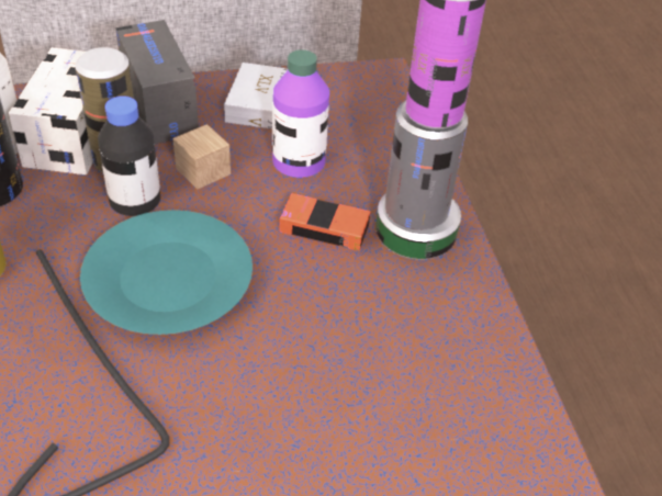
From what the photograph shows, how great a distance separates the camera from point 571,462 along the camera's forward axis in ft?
2.35

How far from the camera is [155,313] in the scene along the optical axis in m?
0.80

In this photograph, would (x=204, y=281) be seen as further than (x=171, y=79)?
No

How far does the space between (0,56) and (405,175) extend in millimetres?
446

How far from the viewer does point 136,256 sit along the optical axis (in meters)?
0.85

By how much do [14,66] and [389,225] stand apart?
78.6 centimetres

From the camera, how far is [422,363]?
0.78m

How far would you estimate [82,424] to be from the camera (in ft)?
2.35

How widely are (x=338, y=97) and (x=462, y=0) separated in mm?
401

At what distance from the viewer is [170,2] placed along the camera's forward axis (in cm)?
132.1

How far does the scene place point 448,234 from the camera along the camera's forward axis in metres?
0.86

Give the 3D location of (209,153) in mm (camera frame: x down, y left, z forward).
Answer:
(-101, 130, 908)

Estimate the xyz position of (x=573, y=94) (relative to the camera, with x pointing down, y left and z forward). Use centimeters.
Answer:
(-40.5, -64.1, 226.6)

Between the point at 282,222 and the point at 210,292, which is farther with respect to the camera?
the point at 282,222

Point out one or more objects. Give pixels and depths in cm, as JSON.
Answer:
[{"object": "plate", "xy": [166, 272], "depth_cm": 83.7}]

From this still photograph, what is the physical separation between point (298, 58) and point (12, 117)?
306 mm

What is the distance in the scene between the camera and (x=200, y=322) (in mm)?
783

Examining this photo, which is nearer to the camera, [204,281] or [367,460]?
[367,460]
